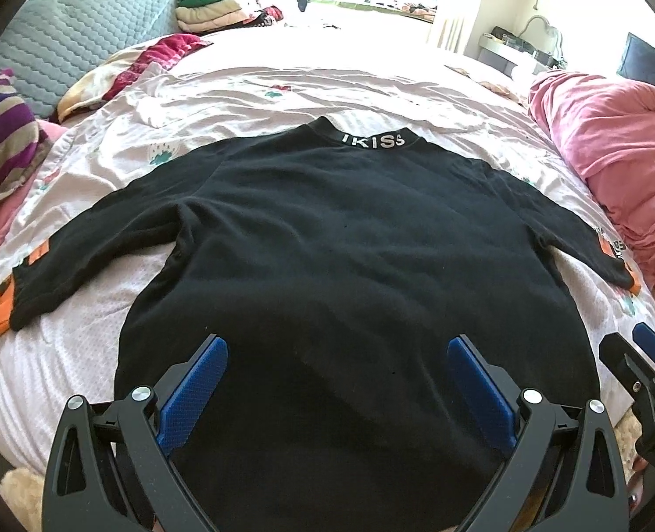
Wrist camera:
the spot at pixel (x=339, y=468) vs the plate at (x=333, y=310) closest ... Plate not visible
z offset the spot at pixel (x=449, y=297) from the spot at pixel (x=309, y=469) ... 7.8 centimeters
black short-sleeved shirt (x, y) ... (x=335, y=256)
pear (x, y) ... No pear in view
